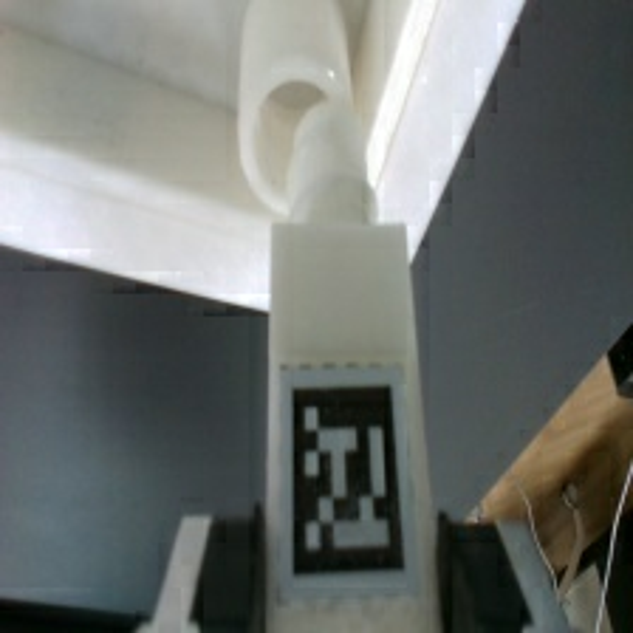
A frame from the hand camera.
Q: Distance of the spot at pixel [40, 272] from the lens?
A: 7.3 inches.
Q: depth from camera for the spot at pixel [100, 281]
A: 7.5 inches.
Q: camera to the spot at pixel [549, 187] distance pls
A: 7.2 inches.
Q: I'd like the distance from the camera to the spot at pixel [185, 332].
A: 8.3 inches.
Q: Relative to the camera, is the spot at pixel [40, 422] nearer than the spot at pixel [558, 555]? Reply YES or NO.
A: YES.
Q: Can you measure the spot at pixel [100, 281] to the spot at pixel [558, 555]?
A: 92.7 inches.
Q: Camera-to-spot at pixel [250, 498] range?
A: 11.7 inches.
